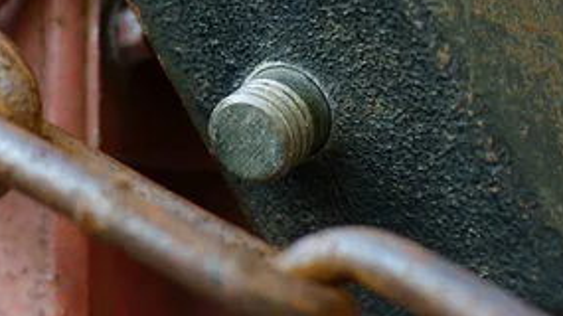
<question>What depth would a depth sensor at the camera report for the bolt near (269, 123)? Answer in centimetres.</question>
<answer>15.4 cm</answer>
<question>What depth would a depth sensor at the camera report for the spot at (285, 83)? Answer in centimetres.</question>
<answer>16.0 cm</answer>
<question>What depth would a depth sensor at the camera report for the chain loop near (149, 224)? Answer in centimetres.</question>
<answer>13.5 cm</answer>
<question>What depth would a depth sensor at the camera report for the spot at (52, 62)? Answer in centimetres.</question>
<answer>17.7 cm</answer>
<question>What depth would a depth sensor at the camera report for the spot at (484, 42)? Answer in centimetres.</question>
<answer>15.8 cm</answer>
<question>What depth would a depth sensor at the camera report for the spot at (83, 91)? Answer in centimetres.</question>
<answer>17.8 cm</answer>
